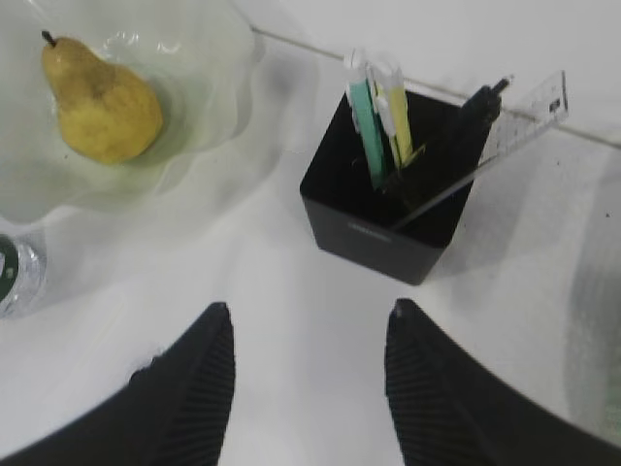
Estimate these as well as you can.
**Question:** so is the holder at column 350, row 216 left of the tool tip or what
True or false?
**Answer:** false

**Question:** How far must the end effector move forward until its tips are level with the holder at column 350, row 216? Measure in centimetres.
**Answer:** 9.9 centimetres

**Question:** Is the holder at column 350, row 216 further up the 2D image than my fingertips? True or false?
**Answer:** true

